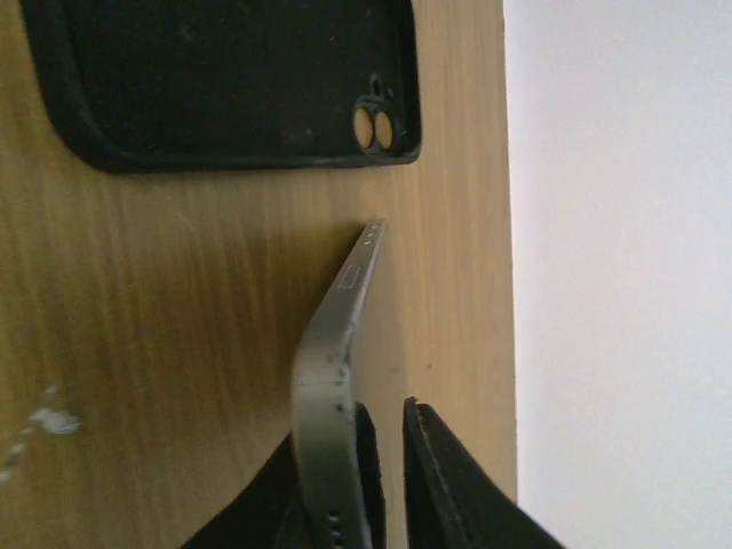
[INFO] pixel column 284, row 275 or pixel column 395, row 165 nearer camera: pixel column 284, row 275
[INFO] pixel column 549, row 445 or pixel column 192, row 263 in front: pixel column 192, row 263
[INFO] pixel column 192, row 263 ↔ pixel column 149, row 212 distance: 1.7 cm
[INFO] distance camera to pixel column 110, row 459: 9.9 cm
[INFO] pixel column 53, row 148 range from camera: 8.8 cm
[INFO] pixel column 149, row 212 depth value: 10.6 cm
